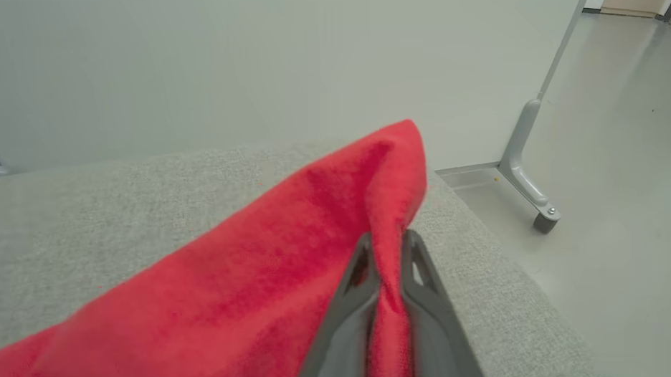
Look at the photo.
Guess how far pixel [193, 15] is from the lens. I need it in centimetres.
Estimated at 46.3 cm.

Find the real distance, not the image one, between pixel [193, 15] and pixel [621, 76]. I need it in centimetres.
Approximately 217.0 cm.

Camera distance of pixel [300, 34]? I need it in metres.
Depth: 0.511 m.

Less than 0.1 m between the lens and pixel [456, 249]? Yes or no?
no

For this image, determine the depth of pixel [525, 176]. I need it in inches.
Somewhere near 30.5 in.

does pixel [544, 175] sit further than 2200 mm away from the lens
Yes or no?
no

